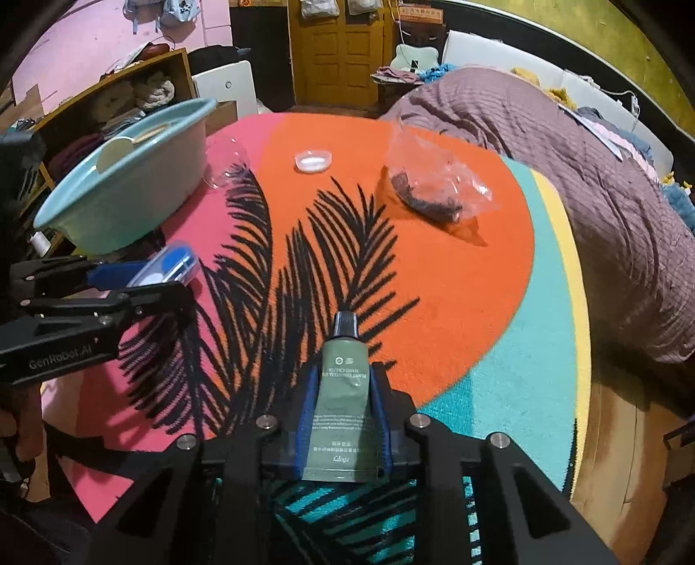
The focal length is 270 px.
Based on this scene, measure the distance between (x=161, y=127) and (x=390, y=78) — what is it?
176.2cm

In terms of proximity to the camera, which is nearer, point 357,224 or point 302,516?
point 302,516

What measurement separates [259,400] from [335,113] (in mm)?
2550

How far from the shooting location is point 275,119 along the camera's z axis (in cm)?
40.1

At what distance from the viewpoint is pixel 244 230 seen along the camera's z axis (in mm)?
217

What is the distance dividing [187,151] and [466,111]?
58.5 cm

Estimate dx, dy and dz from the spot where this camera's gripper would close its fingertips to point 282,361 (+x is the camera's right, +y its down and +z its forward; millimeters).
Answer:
(-36, -1, 22)

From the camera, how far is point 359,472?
0.292ft

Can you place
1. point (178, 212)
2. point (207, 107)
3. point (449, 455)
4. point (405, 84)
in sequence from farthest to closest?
point (405, 84) → point (178, 212) → point (207, 107) → point (449, 455)

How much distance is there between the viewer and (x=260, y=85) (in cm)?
171.4

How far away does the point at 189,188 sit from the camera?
0.788ft

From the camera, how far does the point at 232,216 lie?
230 millimetres

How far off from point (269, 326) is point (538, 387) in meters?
0.181

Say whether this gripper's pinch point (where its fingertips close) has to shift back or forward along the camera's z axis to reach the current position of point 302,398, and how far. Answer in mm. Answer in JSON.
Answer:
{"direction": "back", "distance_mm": 36}

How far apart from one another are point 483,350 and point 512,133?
1.805 feet

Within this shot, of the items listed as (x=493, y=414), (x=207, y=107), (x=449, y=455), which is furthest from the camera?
(x=207, y=107)

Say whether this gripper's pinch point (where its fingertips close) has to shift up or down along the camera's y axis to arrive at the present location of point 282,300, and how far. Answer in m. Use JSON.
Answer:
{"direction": "up", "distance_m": 0.037}

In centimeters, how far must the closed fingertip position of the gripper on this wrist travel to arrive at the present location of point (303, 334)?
4.3

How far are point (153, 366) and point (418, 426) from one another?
0.172 metres

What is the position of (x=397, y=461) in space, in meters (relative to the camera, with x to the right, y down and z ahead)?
(0.016, 0.046, 0.065)

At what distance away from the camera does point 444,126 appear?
0.466m

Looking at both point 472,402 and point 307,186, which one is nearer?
point 472,402

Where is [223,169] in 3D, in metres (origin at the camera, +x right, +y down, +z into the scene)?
(-0.155, -0.170, 0.291)

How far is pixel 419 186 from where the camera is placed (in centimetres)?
20.9

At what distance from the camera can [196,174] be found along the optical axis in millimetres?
243

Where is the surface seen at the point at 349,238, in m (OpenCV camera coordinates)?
(0.005, -0.048, 0.205)

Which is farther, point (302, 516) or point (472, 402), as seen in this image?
point (472, 402)
